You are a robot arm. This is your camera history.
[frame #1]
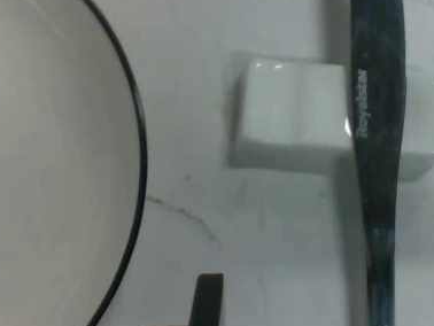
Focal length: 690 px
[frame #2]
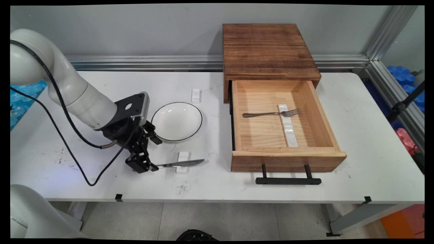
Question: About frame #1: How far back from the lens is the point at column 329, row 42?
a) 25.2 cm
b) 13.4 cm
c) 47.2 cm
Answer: a

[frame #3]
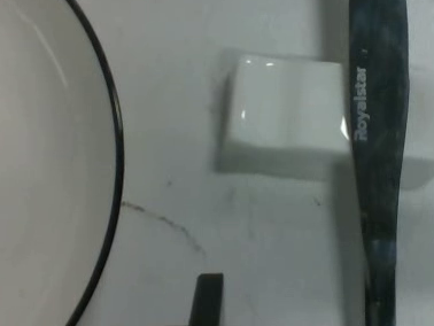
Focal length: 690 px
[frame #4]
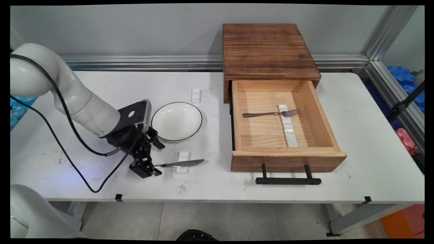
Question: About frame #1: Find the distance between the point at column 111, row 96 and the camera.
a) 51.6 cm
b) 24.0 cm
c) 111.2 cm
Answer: b

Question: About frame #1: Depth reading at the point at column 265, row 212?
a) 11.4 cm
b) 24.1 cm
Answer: b

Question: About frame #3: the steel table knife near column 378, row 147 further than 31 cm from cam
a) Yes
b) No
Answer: b

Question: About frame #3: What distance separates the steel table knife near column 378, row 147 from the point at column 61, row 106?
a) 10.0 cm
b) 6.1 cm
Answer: a

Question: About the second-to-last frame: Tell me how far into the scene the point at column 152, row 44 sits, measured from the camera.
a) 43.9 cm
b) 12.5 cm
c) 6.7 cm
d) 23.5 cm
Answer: d

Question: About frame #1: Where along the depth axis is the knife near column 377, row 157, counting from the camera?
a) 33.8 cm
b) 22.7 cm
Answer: b

